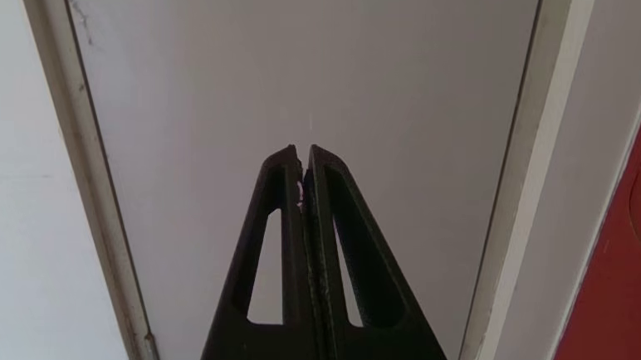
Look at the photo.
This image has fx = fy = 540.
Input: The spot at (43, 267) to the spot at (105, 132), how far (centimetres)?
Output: approximately 23.0 centimetres
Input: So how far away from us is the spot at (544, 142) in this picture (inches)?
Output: approximately 26.8 inches
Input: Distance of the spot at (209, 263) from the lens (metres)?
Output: approximately 0.775 metres
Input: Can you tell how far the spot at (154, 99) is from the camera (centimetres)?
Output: approximately 62.7 centimetres
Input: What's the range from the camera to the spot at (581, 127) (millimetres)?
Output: approximately 651 millimetres
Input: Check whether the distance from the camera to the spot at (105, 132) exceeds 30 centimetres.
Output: yes
